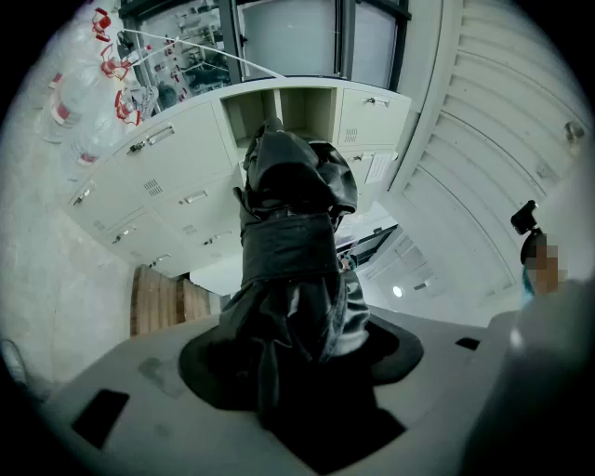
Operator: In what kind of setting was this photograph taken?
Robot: It was taken indoors, beside a bank of pale lockers beneath a window.
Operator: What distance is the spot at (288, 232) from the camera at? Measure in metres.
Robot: 0.108
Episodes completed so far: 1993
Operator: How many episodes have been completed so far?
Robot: 1993 episodes
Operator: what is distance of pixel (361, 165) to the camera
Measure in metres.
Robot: 0.717
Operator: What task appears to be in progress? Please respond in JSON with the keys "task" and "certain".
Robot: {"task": "moving a shiny black fabric item into or out of an open locker compartment", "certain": false}
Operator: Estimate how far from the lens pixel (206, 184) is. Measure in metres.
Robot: 0.500
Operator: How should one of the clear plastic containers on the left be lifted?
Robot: It should be lifted by its red handle, with the container kept upright.
